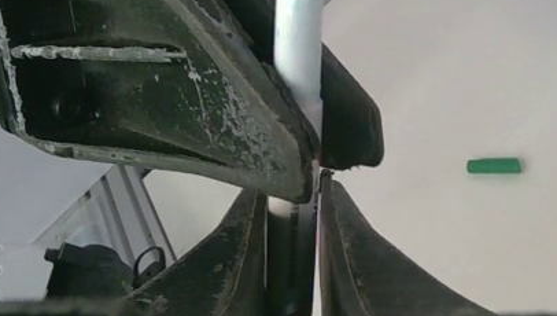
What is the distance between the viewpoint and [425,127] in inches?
20.66

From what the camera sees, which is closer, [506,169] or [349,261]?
[349,261]

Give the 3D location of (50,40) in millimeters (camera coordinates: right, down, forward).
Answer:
(-52, -27, 137)

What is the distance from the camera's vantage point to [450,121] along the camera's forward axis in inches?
20.21

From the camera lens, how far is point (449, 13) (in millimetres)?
587

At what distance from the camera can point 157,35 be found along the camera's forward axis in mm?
120

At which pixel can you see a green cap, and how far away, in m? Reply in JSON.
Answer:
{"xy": [493, 165], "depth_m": 0.460}

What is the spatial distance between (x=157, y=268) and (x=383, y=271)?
0.555 m

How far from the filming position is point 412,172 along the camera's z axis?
0.508 m

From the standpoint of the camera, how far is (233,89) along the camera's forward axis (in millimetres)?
109

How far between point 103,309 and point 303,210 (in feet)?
0.269

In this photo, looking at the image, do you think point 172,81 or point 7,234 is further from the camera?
point 7,234

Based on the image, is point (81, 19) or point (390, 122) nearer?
point (81, 19)

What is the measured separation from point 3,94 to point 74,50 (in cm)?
2.8

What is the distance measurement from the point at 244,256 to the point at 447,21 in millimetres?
541

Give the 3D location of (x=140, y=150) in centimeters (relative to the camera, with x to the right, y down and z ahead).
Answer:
(-2.9, -0.2, 12.8)

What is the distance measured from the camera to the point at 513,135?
0.468m

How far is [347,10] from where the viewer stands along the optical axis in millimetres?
688
